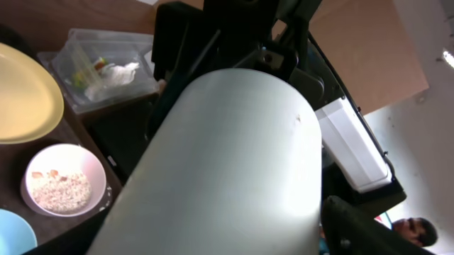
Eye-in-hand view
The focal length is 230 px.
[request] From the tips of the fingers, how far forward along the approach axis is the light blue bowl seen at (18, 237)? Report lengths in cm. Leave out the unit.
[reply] 13.4
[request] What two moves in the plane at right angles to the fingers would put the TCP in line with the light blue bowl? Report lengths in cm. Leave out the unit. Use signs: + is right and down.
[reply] -27.5, +18.9
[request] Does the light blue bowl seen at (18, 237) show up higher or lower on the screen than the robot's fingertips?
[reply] lower
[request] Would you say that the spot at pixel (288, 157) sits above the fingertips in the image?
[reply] yes
